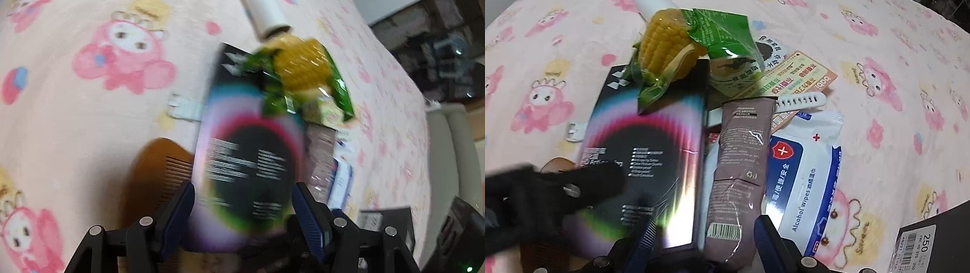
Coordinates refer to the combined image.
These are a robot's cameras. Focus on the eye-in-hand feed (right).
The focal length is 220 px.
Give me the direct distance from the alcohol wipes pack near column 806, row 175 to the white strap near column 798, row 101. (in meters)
I get 0.072m.

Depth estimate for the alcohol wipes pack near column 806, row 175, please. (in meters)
Its depth is about 0.148m.

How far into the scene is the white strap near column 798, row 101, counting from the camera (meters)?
Roughly 0.180m from the viewpoint.

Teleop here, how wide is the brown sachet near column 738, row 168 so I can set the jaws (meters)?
The brown sachet near column 738, row 168: about 0.033m.

